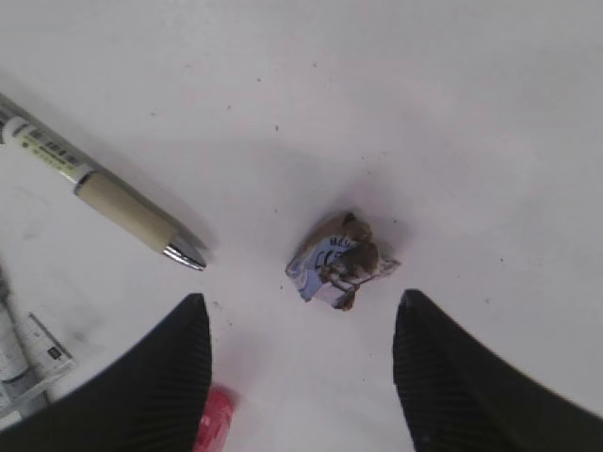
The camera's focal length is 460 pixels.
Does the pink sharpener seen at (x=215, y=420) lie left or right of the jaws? Confirmed: left.
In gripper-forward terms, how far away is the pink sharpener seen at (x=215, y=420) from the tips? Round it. That'd be 4 cm.
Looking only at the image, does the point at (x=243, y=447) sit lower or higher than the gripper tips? The point at (x=243, y=447) is lower in the image.
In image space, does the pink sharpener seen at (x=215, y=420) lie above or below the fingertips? In the photo, the pink sharpener seen at (x=215, y=420) is below the fingertips.
